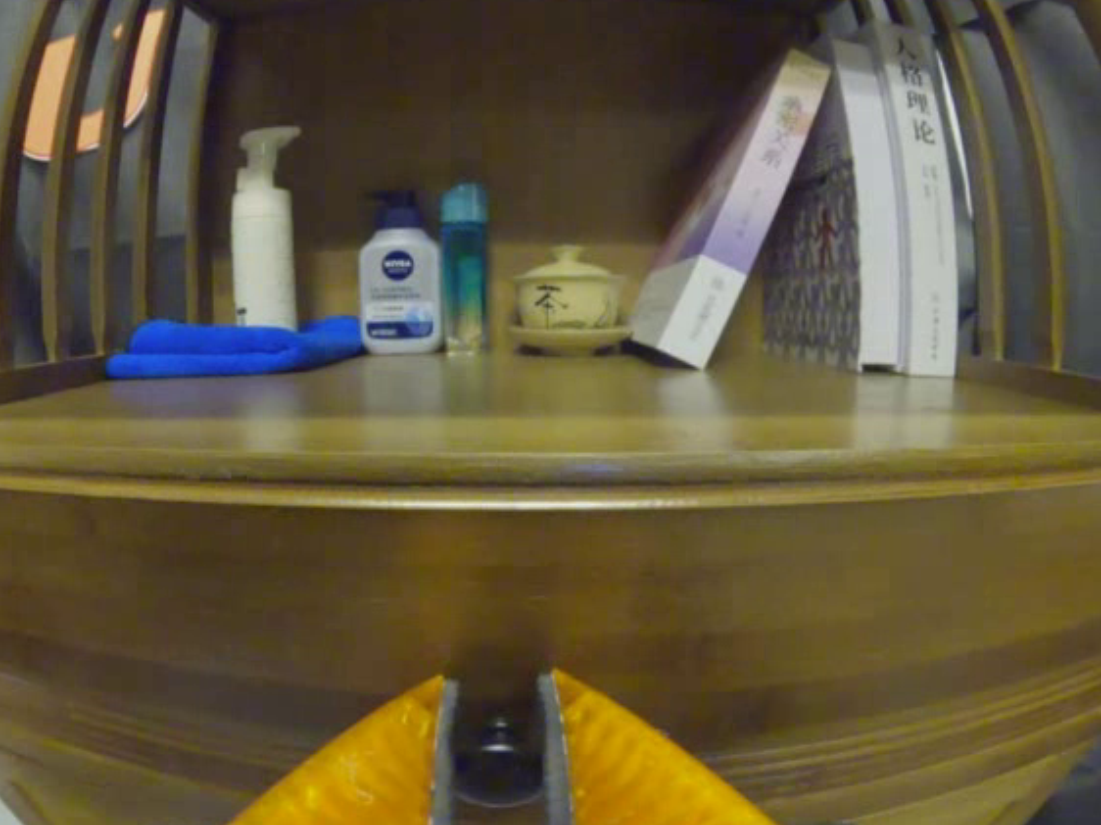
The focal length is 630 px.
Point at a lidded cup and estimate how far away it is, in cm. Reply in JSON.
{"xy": [571, 294], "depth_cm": 40.0}
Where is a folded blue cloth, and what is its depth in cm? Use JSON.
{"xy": [230, 347], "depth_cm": 35.8}
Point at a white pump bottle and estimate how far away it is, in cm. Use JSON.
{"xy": [263, 234], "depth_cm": 40.0}
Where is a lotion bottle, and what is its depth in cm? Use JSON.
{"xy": [400, 279], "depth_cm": 44.5}
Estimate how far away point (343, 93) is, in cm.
43.8
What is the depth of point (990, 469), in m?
0.136
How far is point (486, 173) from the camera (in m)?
0.457
